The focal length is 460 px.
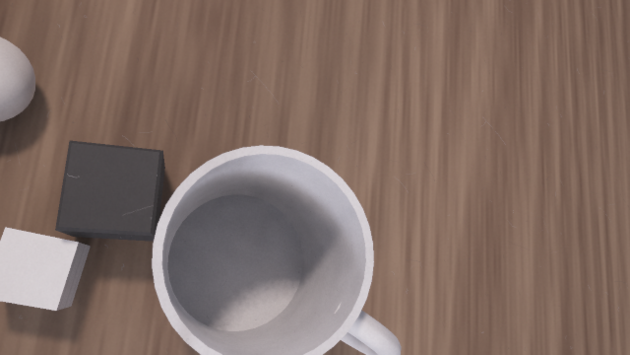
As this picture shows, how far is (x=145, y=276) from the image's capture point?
0.230 meters

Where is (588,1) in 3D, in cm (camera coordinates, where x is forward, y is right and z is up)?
(35.5, 20.9, 13.5)

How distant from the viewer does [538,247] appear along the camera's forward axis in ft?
0.978

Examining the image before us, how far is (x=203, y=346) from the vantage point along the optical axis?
0.145 metres

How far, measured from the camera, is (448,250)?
279 mm

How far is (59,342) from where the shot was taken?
0.214 m

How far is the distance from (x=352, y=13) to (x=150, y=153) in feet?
0.529

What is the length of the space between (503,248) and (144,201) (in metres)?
0.215

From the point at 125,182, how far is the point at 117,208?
0.45 inches

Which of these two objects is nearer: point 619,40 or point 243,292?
point 243,292

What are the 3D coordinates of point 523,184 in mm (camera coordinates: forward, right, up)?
(304, 137, -5)

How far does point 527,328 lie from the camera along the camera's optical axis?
28.4 cm

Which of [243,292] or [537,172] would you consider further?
[537,172]

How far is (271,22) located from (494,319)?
22.3 centimetres

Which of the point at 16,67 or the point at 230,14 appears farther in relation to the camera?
the point at 230,14

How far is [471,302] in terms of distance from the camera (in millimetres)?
277

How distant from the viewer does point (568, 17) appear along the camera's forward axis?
1.135ft
